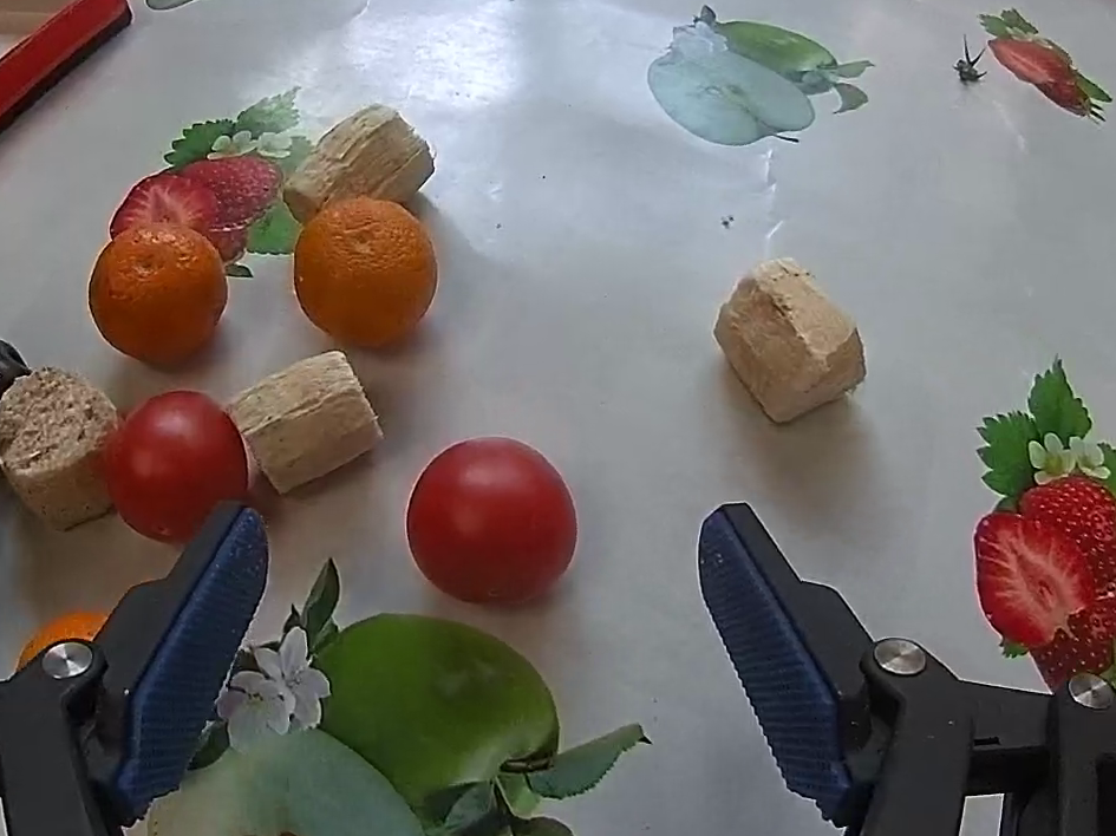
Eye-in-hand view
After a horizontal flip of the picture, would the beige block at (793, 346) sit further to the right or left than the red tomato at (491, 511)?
left

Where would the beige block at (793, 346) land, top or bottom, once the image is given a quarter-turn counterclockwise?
top

